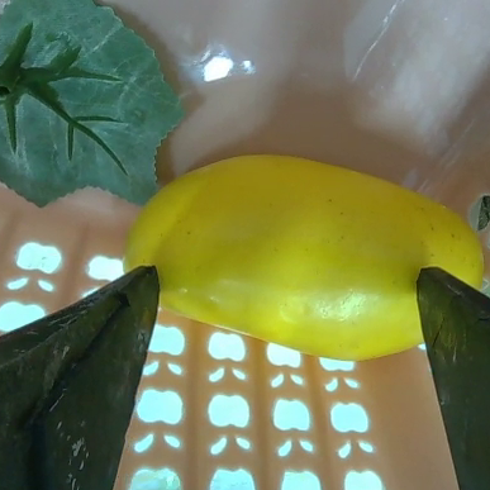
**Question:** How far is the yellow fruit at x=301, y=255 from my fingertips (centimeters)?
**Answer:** 0.8cm

